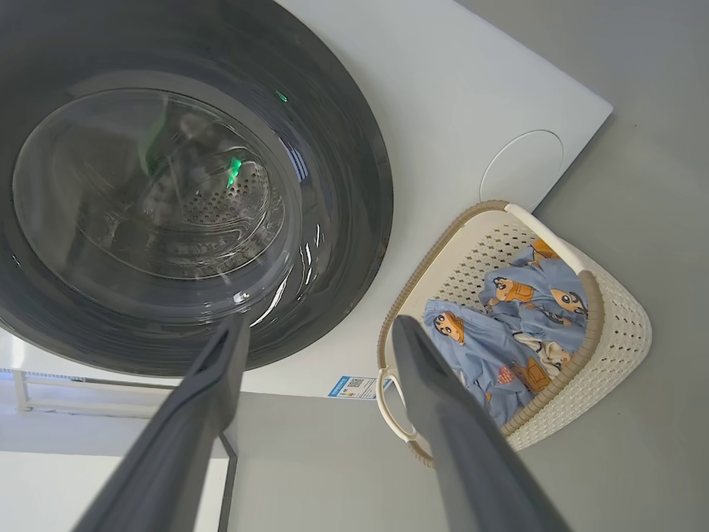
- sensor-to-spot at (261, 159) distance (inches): 15
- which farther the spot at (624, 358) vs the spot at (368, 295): spot at (368, 295)
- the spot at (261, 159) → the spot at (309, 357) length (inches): 12
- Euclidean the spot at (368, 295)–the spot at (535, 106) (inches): 11
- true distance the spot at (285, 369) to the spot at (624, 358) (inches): 16
